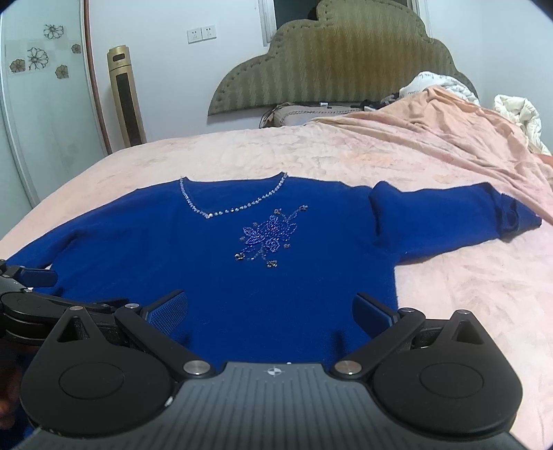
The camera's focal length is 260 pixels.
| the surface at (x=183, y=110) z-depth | 54.6 inches |
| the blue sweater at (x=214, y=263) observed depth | 10.0 inches |
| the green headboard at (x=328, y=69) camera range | 51.5 inches |
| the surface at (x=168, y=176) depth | 19.1 inches |
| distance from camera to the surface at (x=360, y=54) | 49.1 inches |
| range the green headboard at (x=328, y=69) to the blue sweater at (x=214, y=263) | 59.6 inches |
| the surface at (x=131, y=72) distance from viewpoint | 40.7 inches |
